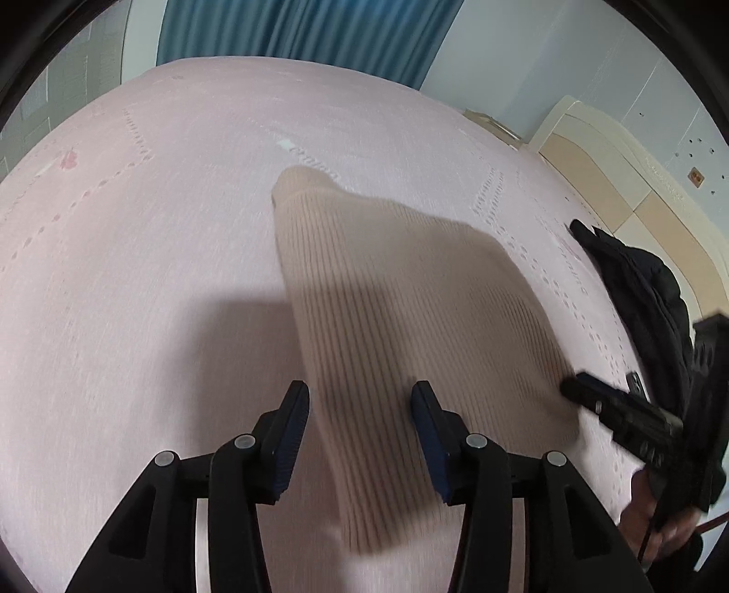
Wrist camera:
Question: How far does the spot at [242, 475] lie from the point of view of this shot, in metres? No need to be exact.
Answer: around 0.06 metres

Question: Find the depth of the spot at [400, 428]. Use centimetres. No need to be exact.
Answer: around 12 centimetres

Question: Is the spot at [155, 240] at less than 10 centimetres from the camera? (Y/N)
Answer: N

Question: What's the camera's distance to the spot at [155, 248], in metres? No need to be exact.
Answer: around 0.18 metres

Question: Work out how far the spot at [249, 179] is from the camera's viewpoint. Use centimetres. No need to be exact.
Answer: around 26 centimetres

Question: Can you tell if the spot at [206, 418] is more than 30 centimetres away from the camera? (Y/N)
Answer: N

